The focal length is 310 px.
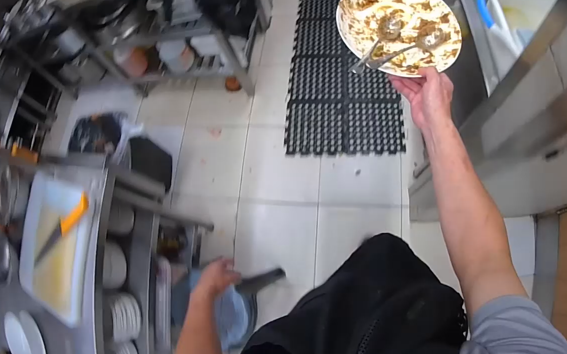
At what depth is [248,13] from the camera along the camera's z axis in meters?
1.08

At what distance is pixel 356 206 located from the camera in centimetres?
144.2

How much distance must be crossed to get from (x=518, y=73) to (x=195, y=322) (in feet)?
2.41

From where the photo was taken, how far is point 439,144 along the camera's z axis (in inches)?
16.92

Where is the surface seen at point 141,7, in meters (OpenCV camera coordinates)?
(-0.738, -0.795, 1.240)

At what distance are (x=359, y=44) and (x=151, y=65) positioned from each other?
1.46 m

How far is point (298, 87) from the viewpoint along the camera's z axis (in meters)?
1.65

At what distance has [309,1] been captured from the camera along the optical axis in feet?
5.88

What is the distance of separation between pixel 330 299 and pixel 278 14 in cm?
194.2

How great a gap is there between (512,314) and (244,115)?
5.242 ft

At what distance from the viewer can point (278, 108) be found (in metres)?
1.64

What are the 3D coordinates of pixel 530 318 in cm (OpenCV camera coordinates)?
(23.7, 15.6, 21.1)

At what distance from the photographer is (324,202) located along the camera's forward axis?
1470mm

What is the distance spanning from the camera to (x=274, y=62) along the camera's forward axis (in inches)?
67.99

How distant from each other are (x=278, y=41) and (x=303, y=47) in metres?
0.17

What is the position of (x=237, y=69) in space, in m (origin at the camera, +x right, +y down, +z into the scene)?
(-0.247, -0.549, 1.524)

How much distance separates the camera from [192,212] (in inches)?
61.85
